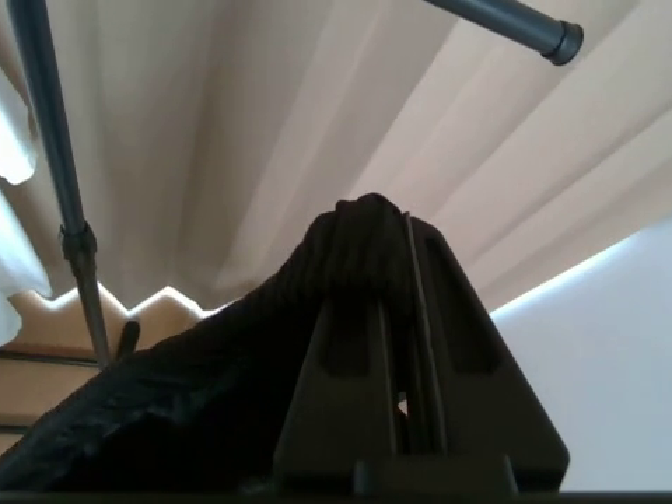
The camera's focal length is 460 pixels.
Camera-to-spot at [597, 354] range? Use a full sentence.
Relative to the camera, the spot at [597, 354] sits at a depth of 995 mm.
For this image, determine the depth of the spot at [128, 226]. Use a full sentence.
The distance between the lens and the spot at [128, 226] is 894 mm.
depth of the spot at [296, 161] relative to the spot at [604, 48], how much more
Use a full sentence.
The spot at [296, 161] is farther from the camera than the spot at [604, 48] by 232 mm.
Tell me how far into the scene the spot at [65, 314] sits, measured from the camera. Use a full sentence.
In camera coordinates, the spot at [65, 314] has a depth of 1214 mm.
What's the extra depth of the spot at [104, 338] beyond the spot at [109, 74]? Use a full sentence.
The range offset of the spot at [104, 338] beyond the spot at [109, 74] is 147 mm.
